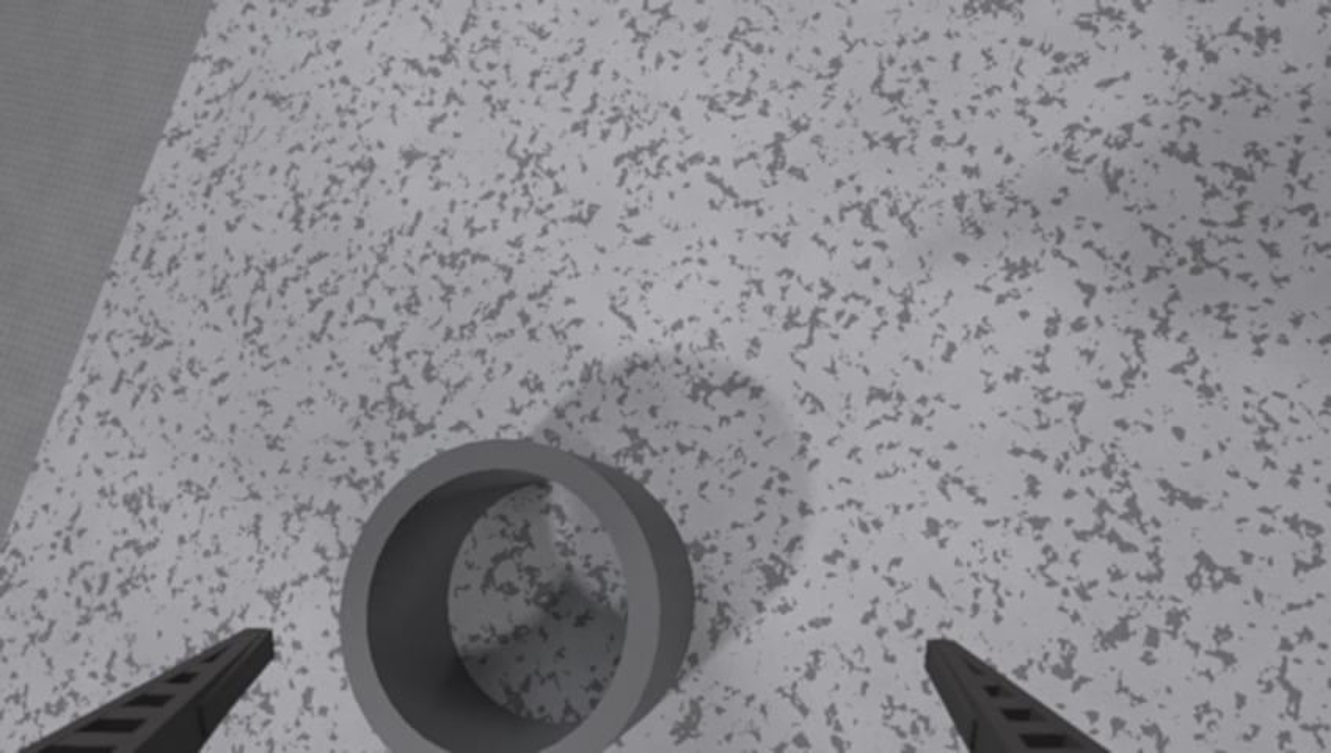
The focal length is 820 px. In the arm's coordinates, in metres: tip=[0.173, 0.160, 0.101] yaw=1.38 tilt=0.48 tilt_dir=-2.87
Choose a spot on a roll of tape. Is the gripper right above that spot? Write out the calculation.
Roll of tape: at (413, 603)
Spot straight below the gripper: (723, 597)
Offset right in the image ≈ -0.094 m
Offset up in the image ≈ -0.004 m
Image right, in the arm's axes = (cos(yaw), sin(yaw)) = (cos(1.38), sin(1.38)) = (0.190, 0.982)
Image up, in the arm's axes = (-sin(yaw), cos(yaw)) = (-0.982, 0.190)
Move = offset right × image right + offset up × image up = -0.094 × (0.190, 0.982) + (-0.004) × (-0.982, 0.190) = (-0.014, -0.093) m
New position = tip + move = (0.173, 0.160) + (-0.014, -0.093) = (0.159, 0.067) m
Length of the move = √((-0.014)² + (-0.093)²) = 0.094 m
Lined up (within 0.02 m)? 0.094 ≥ 0.02, so no
